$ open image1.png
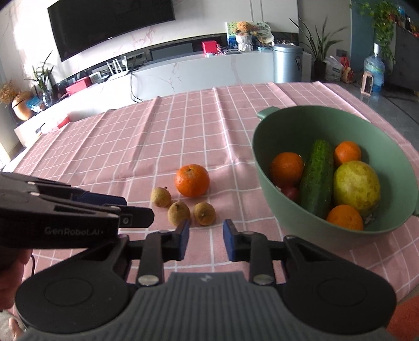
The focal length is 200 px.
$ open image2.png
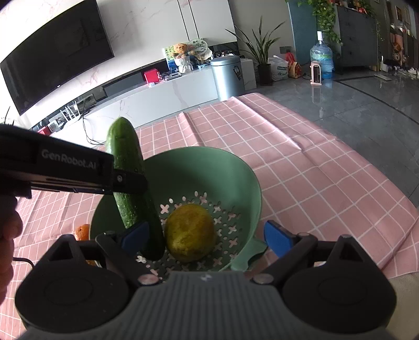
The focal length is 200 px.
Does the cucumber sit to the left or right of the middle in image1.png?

Right

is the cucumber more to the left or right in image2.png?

Left

